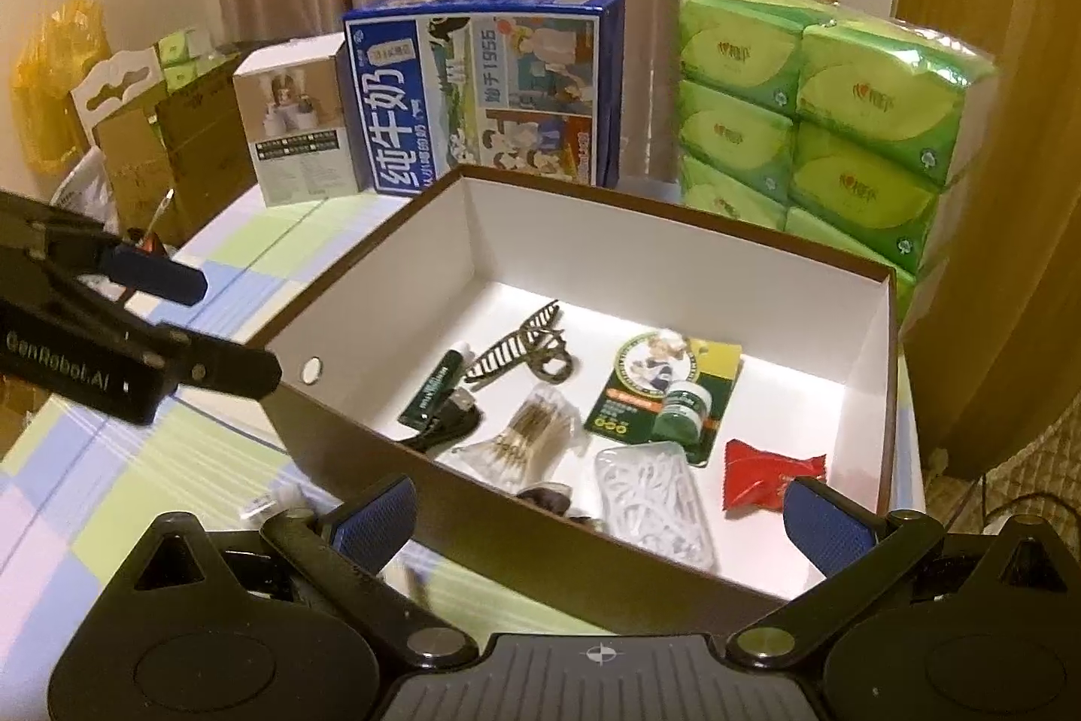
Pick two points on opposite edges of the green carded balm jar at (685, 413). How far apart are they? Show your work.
Actual size ≈ 3.0 cm
Edges: (661, 406), (705, 420)
Size in pixels = √((705 - 661)² + (420 - 406)²) = 46 px
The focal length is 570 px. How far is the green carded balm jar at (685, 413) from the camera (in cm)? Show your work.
Depth = focal length × actual size / size in pixels = 570 × 3.0 / 46 = 37.2 cm
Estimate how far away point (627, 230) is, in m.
0.41
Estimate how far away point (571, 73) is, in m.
0.47
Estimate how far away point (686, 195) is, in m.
0.56
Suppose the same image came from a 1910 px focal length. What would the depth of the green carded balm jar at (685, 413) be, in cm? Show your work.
Depth = focal length × actual size / size in pixels = 1910 × 3.0 / 46 = 124.6 cm
